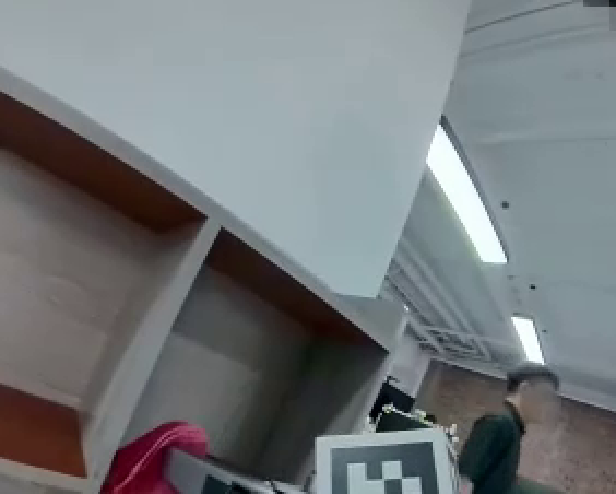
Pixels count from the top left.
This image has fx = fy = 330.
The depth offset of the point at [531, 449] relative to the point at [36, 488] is 351.1 cm.
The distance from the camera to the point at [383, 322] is 39.2 cm.
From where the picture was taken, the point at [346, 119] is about 51.4 cm away.
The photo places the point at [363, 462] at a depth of 13.6 cm.
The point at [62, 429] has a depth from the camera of 19.8 cm.
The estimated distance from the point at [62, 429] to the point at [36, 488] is 11.3 cm.
